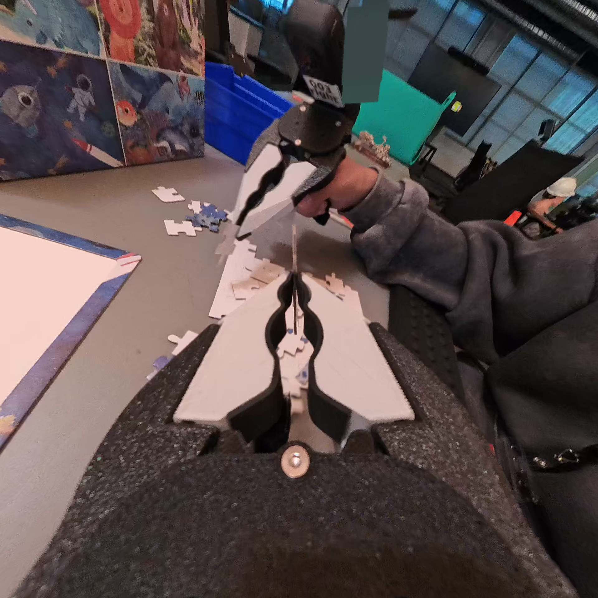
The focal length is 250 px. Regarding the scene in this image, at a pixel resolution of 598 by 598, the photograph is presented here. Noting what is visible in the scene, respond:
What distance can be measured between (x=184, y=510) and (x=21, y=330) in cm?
21.7

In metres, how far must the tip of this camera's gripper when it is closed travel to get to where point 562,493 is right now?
0.314

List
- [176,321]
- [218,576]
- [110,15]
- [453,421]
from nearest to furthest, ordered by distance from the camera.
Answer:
[218,576]
[453,421]
[176,321]
[110,15]

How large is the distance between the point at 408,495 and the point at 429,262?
1.241 feet

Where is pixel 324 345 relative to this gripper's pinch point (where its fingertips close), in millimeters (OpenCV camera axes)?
(9, 30, -67)

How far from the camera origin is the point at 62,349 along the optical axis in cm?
17.7

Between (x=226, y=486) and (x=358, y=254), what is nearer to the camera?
(x=226, y=486)

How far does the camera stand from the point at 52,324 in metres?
0.185

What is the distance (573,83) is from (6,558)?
7.656 meters

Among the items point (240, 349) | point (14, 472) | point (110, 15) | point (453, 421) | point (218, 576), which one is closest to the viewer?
point (218, 576)

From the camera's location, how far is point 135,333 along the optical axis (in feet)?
0.676

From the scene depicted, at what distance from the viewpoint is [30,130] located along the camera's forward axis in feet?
0.814

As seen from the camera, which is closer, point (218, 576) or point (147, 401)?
point (218, 576)

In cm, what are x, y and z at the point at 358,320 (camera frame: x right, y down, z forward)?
(2.3, 0.8, 9.7)

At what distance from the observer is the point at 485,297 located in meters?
0.355

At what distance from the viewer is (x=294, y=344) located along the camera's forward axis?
25.9 centimetres

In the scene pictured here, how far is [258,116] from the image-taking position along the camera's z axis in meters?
0.434

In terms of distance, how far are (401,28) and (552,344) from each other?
725.6 cm

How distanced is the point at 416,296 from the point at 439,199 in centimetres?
401.6

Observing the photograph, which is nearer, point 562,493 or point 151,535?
point 151,535

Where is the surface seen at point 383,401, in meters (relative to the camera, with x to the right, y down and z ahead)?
(0.023, 0.028, 0.068)

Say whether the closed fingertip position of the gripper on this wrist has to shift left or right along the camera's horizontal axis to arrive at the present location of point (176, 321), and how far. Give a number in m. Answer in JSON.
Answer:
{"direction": "left", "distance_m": 0.111}

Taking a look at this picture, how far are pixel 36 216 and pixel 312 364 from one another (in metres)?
0.316

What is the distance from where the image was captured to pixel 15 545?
0.118 metres

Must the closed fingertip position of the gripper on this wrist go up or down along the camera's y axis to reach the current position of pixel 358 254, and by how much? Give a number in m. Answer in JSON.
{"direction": "up", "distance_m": 0.065}

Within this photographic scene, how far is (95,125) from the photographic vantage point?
293 millimetres

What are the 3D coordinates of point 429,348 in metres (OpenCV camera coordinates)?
(0.163, 0.063, 0.314)
